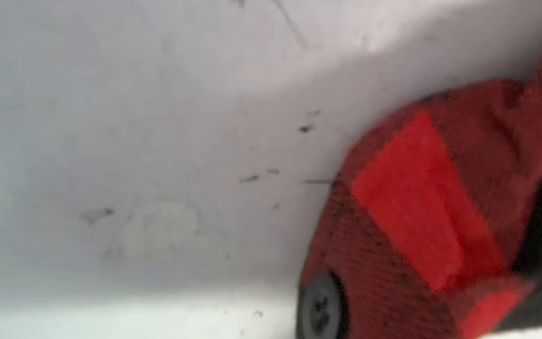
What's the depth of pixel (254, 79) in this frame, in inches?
2.4

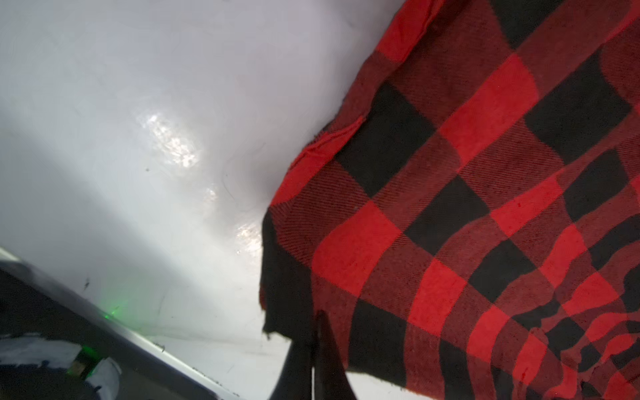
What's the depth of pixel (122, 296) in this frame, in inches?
4.8

